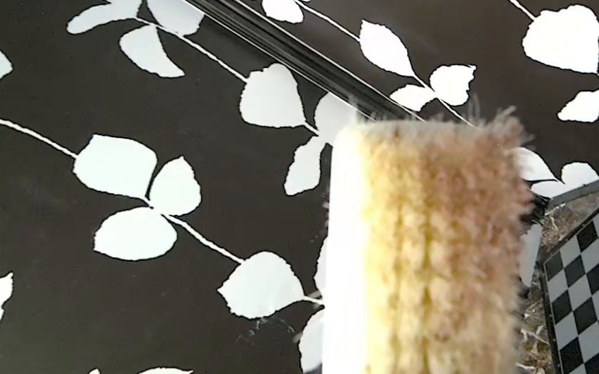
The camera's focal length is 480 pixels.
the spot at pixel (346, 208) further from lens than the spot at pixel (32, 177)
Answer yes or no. no
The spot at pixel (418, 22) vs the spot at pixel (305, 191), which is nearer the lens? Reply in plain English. The spot at pixel (418, 22) is nearer.
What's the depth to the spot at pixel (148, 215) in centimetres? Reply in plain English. 67.0 cm or so.
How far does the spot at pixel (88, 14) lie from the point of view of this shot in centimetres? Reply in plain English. Its depth is about 71.4 cm.
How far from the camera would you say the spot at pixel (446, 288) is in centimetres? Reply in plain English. Around 7.6 cm.
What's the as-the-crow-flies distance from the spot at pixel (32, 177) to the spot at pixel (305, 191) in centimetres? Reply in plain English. About 32.5 cm.
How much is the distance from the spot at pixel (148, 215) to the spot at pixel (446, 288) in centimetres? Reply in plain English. Roughly 62.8 cm in a straight line.
